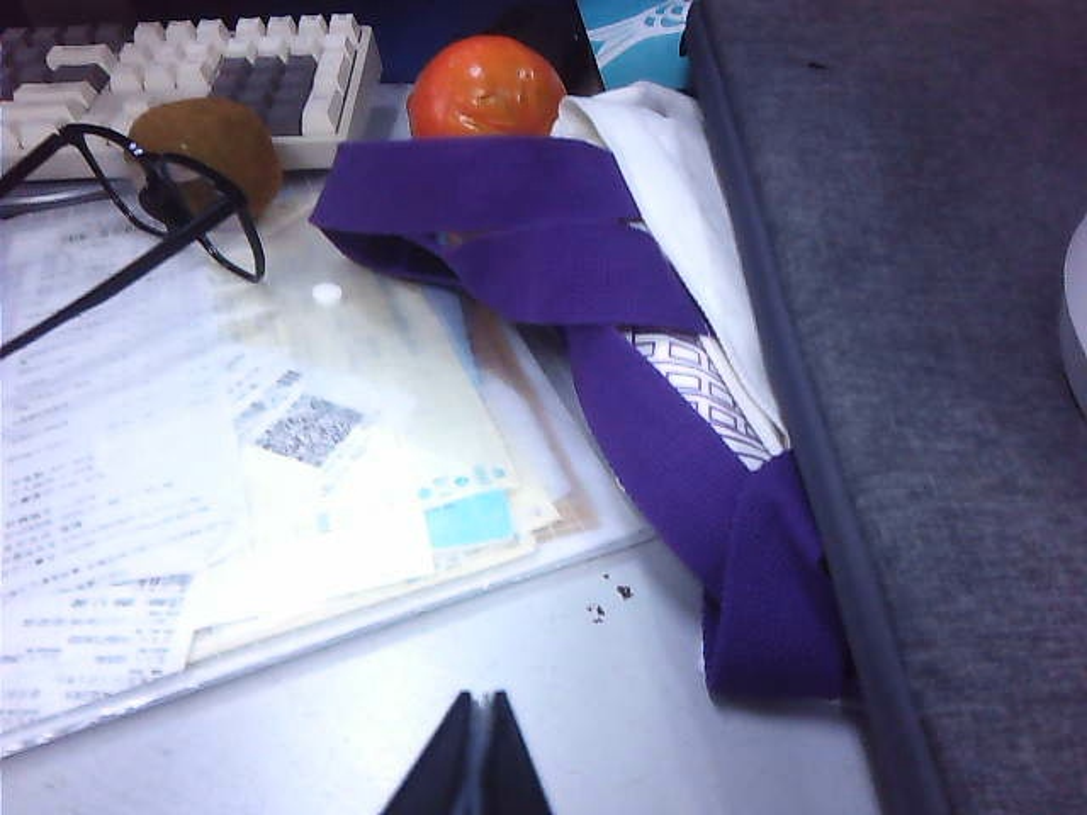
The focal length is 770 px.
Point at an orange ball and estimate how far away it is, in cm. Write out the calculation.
Location: (488, 87)
Edges: (413, 86), (564, 83)
Size in pixels = √((564 − 413)² + (86 − 83)²) = 151 px
Actual size ≈ 7.4 cm
Distance = focal length × actual size ÷ size in pixels = 770 × 7.4 ÷ 151 = 37.7 cm
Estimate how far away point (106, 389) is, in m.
0.294
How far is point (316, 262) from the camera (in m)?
0.360
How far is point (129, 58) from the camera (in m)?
0.464
